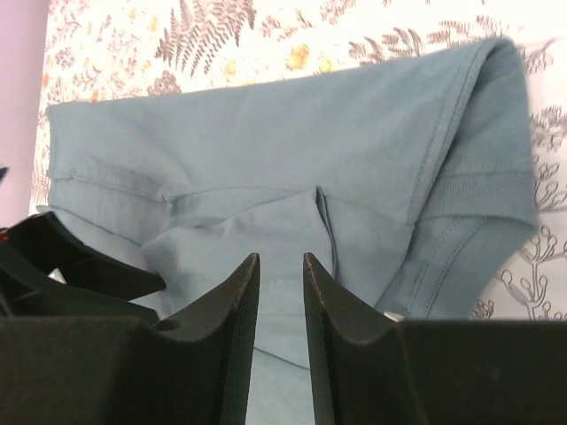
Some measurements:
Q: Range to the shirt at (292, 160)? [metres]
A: ~0.25 m
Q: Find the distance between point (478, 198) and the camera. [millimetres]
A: ~168 mm
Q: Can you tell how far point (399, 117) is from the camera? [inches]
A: ~8 in
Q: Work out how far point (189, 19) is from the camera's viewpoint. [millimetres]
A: ~333 mm
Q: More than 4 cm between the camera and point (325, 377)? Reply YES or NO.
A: YES
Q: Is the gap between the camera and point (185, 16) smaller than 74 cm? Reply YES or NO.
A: YES
